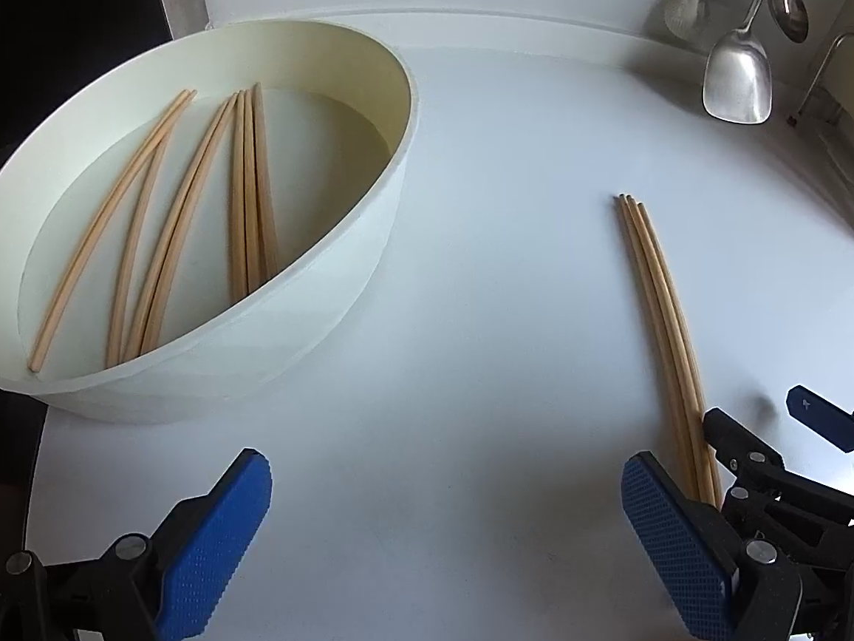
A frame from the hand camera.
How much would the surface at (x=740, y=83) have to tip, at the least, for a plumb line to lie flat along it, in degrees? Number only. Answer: 16
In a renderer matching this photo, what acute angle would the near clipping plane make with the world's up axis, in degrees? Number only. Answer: 59
